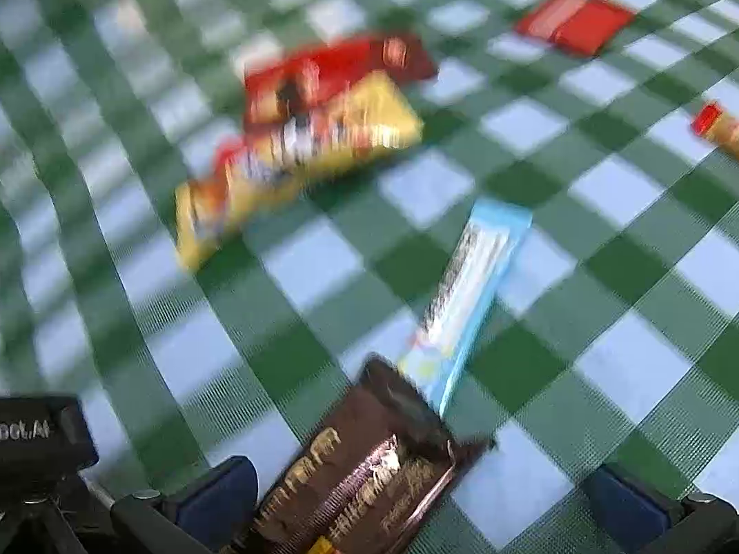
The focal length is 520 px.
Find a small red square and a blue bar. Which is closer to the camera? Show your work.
Small red square: at (575, 22), depth ≈ 27.2 cm
Blue bar: at (470, 289), depth ≈ 19.0 cm
Depths: 19.0 < 27.2
Closer to the camera: blue bar
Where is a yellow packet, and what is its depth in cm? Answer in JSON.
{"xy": [306, 156], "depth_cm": 21.3}
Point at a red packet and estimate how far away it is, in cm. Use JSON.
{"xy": [332, 67], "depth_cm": 26.5}
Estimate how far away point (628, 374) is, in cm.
16.7
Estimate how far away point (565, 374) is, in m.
0.171
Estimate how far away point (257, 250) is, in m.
0.215
